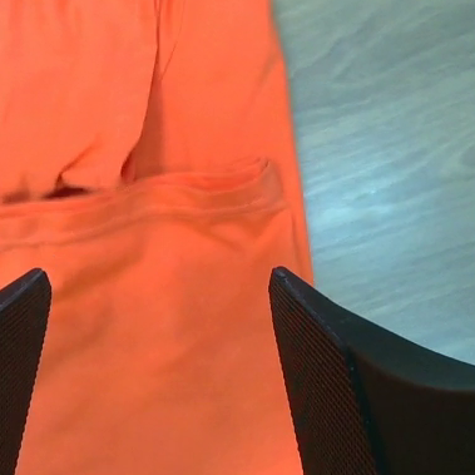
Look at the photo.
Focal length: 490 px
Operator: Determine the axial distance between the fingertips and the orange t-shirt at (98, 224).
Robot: 0.071 metres in the pointing direction.
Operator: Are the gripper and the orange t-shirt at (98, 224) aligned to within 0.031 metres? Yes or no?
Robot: No
